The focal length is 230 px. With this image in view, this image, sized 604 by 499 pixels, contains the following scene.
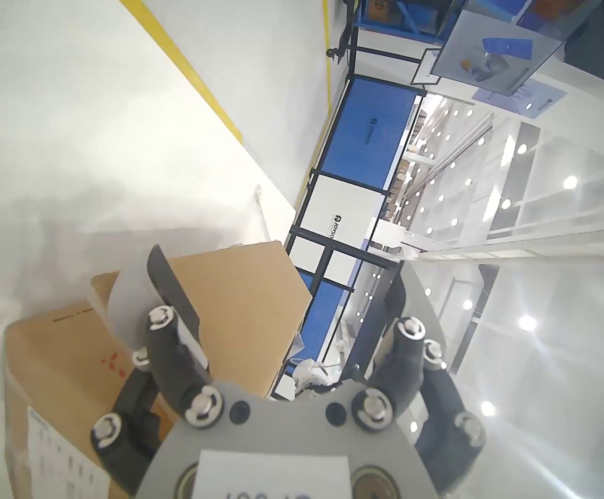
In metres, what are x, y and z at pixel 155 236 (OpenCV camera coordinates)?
(-0.135, -0.017, 0.226)

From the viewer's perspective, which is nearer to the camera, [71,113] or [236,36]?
[71,113]

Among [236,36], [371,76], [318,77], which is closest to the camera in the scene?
[236,36]

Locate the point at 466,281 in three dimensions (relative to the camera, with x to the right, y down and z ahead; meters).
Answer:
(4.519, 0.701, 5.555)

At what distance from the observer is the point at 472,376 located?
4.520 meters

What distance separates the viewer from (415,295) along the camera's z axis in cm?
9.8

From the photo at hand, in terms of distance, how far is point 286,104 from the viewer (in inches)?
69.14

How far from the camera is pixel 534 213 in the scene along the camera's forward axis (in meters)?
4.182

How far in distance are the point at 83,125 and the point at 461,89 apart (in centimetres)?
361.8

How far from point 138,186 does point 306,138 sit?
8.532 feet

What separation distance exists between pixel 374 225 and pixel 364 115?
1.511m

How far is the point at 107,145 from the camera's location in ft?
0.492

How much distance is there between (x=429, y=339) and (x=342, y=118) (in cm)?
359.5

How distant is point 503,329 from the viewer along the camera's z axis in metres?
4.298

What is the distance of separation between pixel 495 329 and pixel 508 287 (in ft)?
3.148

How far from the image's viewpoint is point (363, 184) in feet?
9.679

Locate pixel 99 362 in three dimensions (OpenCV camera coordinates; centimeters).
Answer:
(-12.3, 7.1, 14.0)

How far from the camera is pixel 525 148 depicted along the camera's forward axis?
14.914 ft

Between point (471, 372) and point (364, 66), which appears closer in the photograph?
point (364, 66)

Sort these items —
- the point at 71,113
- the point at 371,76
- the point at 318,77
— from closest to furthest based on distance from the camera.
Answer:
the point at 71,113 → the point at 318,77 → the point at 371,76

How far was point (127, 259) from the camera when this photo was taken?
20.3 cm

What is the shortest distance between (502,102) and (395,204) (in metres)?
4.700
